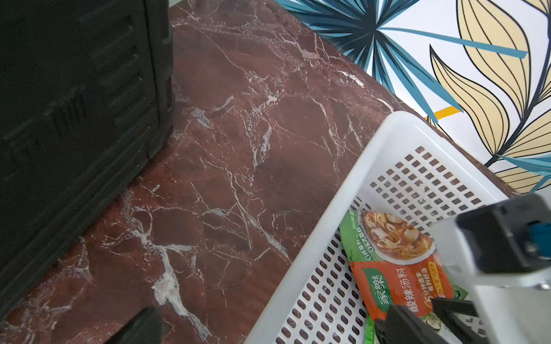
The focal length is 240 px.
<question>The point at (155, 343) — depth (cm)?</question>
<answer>8.9</answer>
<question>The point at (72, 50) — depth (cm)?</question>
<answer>10.6</answer>
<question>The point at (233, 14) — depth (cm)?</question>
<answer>39.4</answer>
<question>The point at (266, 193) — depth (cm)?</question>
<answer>28.1</answer>
